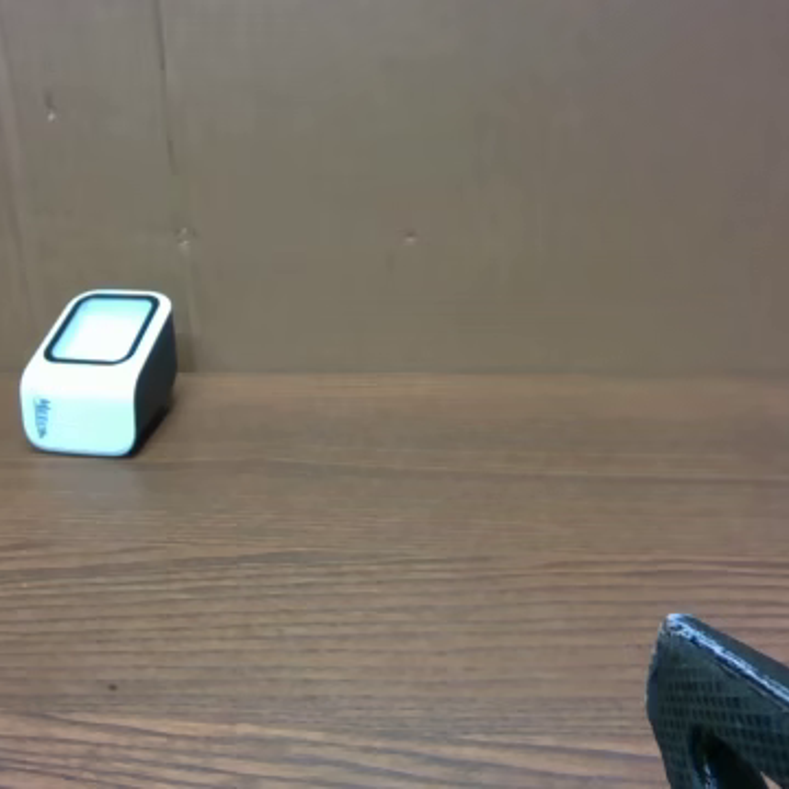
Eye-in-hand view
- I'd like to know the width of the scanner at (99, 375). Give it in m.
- 0.115m
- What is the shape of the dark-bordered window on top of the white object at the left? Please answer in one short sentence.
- The window is roughly rectangular with rounded corners.
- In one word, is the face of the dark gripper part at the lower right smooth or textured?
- Textured
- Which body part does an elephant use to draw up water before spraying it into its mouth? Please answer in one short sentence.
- An elephant uses its trunk to draw up water.
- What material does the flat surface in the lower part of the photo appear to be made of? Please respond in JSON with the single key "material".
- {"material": "wood"}
